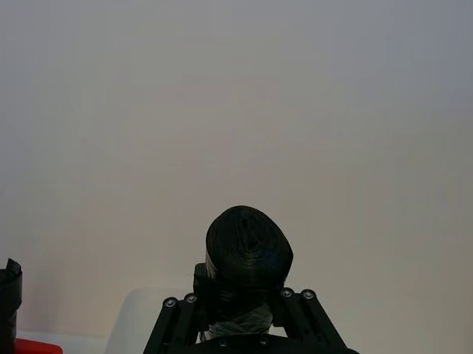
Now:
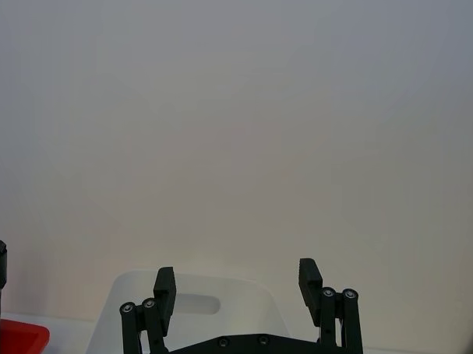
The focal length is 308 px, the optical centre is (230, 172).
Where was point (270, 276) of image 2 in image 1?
hidden
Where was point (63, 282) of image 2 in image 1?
[75, 299]
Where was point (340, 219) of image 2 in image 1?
[346, 230]
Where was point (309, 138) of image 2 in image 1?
[312, 151]
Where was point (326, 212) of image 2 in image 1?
[331, 224]
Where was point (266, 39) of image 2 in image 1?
[266, 58]
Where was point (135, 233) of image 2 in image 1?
[144, 249]
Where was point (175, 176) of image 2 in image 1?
[182, 193]
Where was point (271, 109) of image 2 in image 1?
[273, 125]
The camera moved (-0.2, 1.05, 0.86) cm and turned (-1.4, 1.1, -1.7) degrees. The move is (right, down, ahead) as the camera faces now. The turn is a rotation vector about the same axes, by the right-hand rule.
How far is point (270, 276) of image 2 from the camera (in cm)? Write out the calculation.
In image 1: hidden, so can't triangulate
Estimated depth ≈ 43.5 cm
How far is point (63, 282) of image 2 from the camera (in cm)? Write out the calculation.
In image 1: (75, 299)
Lens distortion: small
Without the rotation = (75, 299) rotated by (1.4, -1.1, 1.7) degrees = (65, 287)
Disparity in y = 287 − 282 = 5 px, too small to triangulate
Estimated depth ≈ 41.4 cm
